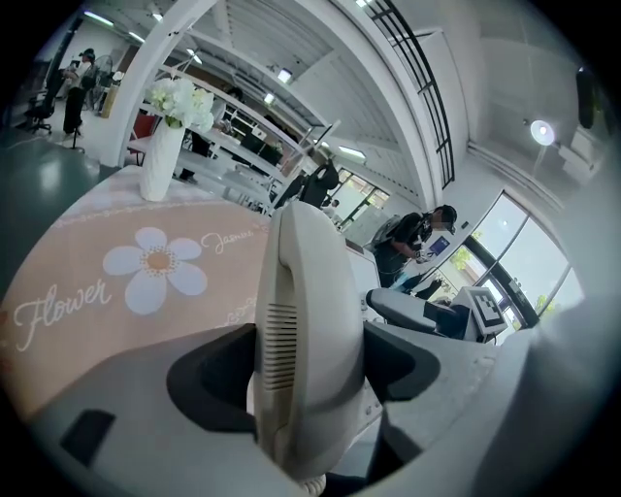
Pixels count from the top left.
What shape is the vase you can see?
It's a tall, slender vase that is roughly cylindrical.
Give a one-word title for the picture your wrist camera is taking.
Workspace
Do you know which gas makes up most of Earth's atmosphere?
Nitrogen
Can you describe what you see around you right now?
I'm in a bright, open workspace with a high white ceiling, and my gripper is around a pale telephone handset. A table with a peach floral cloth and a white vase of flowers is on the left. Several people are in the background, and large windows let in daylight on the right.
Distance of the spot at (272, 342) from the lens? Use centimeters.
8.3 centimeters
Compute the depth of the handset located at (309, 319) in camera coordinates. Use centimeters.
7.1 centimeters
